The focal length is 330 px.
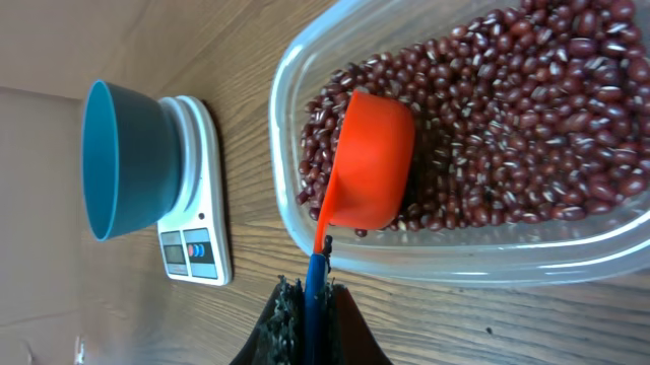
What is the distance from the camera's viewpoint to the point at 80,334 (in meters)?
0.957

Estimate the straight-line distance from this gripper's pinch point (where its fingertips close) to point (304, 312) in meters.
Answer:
0.021

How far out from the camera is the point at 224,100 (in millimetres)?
359

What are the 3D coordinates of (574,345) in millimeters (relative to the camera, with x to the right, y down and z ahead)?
(111, 73, 145)

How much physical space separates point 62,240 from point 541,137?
1185 mm

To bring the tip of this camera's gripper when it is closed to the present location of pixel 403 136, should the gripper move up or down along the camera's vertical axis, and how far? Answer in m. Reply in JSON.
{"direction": "up", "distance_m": 0.053}

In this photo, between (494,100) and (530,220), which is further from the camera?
(494,100)

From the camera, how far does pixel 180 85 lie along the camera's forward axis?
17.59 inches

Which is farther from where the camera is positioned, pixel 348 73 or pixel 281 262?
pixel 281 262

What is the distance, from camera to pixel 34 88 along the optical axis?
857mm

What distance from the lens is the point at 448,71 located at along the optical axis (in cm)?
15.3

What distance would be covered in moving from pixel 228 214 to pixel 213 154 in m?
0.066

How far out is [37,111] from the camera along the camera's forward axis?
3.004 feet

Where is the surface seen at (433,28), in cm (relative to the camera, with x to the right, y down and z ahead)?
(5.0, -6.9, 14.8)

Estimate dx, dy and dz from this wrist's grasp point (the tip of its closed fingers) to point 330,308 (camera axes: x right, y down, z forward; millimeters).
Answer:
(2, -5, -18)

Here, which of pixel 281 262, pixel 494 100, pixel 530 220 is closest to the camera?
pixel 530 220

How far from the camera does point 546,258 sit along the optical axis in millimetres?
93

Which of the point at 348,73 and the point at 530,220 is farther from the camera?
the point at 348,73

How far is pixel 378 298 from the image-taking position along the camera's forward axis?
0.716 ft

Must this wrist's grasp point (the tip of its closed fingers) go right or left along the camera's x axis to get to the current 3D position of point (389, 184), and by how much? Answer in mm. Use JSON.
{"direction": "right", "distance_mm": 27}

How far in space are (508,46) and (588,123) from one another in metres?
0.044

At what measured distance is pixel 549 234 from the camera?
0.400ft

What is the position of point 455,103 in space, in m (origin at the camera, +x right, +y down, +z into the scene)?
(0.063, -0.037, 0.156)

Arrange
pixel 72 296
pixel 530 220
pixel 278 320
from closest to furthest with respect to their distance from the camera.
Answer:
pixel 278 320
pixel 530 220
pixel 72 296

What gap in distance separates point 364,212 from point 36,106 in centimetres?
115.0

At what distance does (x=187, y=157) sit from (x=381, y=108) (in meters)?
0.256

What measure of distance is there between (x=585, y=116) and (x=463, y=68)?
0.171 feet
